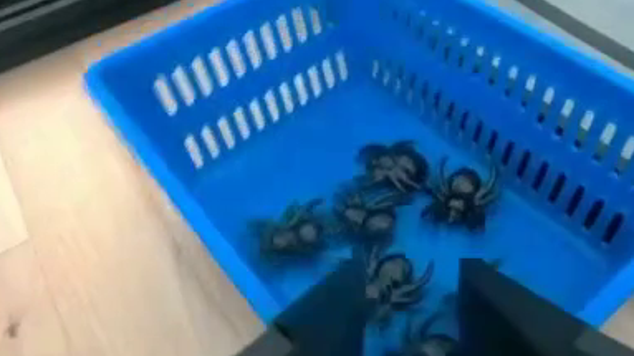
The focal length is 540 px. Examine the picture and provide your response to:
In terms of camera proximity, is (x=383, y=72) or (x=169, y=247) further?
(x=383, y=72)

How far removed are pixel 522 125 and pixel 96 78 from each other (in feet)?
0.44

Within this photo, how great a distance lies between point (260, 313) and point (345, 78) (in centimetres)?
13.6

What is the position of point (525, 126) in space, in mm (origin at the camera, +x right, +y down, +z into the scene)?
(69, -17, 172)

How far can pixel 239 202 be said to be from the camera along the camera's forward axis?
0.662 ft

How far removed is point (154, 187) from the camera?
21.5cm

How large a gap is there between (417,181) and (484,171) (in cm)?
2.5

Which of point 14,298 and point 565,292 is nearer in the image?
point 565,292

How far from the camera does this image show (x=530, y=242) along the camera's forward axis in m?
0.17

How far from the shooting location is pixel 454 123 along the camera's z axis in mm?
200

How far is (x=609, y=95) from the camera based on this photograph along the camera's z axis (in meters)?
0.14

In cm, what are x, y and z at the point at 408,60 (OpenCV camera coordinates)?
(3.5, -4.5, 20.7)

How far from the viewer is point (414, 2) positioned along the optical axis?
0.19m

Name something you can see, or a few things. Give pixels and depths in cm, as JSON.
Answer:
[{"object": "black spider", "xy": [391, 282], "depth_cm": 16.9}, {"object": "blue bin", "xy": [421, 202], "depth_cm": 19.1}]

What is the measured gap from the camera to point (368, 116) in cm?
22.2

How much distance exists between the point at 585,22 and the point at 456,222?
5.407ft

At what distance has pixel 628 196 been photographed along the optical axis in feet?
0.49

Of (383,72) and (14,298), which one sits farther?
(383,72)
